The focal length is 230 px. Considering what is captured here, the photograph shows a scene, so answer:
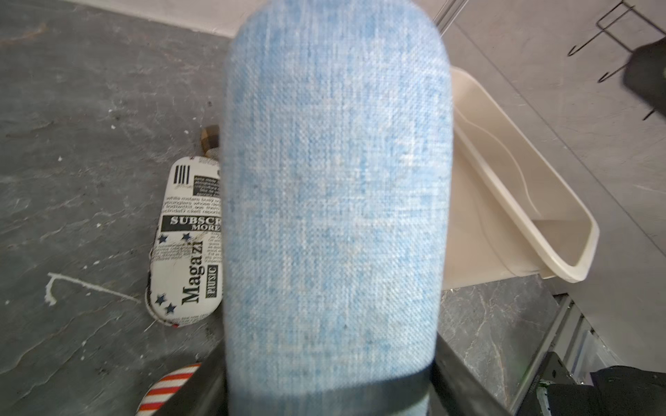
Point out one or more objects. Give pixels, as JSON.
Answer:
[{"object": "blue fabric glasses case", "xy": [335, 201]}, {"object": "cream storage box", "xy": [522, 201]}]

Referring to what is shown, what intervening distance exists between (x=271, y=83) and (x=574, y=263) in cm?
34.7

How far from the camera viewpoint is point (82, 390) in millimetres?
172

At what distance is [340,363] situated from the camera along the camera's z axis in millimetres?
62

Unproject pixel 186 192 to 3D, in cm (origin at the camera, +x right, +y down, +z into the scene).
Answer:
(-15.0, -0.6, 24.0)

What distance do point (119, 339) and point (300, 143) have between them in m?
0.250

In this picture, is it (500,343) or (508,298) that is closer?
(500,343)

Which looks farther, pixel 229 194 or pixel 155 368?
pixel 155 368

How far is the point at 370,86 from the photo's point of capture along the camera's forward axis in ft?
0.180

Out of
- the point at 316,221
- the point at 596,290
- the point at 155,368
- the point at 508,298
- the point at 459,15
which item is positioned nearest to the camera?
the point at 316,221

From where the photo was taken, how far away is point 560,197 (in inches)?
14.60

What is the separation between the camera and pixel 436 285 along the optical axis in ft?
0.219

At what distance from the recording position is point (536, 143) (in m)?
0.559

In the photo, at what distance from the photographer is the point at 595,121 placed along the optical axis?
478 millimetres

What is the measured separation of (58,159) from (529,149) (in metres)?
0.627

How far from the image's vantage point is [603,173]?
1.580 feet

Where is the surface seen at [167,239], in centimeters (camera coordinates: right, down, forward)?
(-15.3, 3.5, 21.5)
